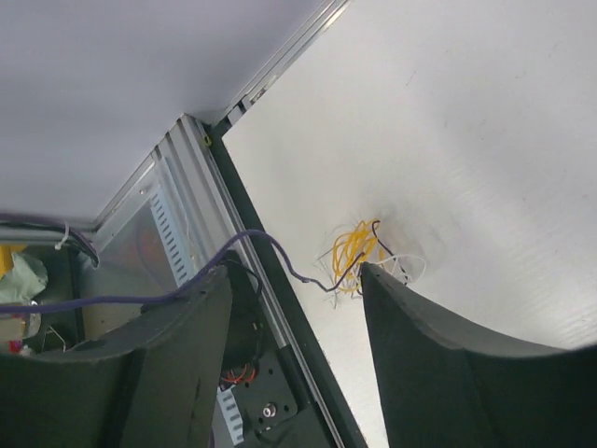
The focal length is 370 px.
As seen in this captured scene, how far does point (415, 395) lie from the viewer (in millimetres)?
83

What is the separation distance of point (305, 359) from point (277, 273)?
0.10 metres

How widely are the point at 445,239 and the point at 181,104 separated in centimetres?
38.9

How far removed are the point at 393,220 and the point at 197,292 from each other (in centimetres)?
25.8

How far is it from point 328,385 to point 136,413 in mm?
334

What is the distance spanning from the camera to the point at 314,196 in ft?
1.27

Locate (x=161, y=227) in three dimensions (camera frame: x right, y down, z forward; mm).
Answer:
(-198, -3, 522)

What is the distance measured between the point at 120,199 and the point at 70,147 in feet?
0.41

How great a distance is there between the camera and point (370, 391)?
0.34m

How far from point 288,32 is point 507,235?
0.36 m

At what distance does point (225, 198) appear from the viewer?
468 millimetres

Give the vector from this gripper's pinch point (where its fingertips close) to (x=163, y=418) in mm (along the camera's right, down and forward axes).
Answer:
(-27, 22, -75)

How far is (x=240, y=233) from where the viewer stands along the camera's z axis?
0.44m

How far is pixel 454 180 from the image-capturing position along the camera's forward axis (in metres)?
0.31

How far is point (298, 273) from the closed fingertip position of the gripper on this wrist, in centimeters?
24.6

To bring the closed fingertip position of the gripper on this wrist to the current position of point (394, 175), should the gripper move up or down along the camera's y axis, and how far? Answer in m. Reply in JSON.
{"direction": "up", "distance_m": 0.067}

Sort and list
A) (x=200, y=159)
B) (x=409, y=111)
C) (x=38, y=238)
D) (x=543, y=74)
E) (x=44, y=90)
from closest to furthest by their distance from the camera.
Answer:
(x=543, y=74)
(x=409, y=111)
(x=44, y=90)
(x=200, y=159)
(x=38, y=238)

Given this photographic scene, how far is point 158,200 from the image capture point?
20.94 inches

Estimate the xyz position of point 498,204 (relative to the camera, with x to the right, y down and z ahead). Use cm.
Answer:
(16.1, -1.9, 29.2)

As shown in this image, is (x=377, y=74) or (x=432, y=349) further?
(x=377, y=74)

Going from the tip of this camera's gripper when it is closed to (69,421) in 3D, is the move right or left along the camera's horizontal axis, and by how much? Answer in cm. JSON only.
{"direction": "left", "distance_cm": 3.1}

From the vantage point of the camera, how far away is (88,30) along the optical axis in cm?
36.3

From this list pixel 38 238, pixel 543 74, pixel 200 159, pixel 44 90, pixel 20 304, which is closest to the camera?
pixel 543 74

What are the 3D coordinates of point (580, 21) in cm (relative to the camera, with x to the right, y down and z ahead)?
(20.9, -15.5, 26.9)

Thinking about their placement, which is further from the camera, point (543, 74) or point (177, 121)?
point (177, 121)

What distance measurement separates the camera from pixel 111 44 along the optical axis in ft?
1.27

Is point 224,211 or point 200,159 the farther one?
point 200,159
